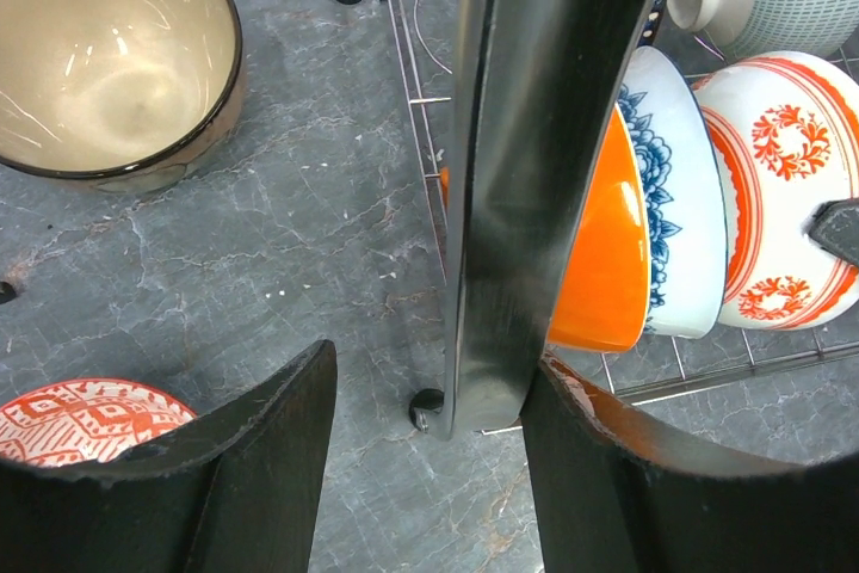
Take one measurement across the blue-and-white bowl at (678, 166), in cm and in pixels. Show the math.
Real size ≈ 10.2 cm
Edge pixels: (659, 52), (693, 336)
Size in pixels = √((693 − 659)² + (336 − 52)²) = 286 px
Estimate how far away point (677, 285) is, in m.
0.171
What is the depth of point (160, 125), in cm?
27.9
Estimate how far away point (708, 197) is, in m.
0.161
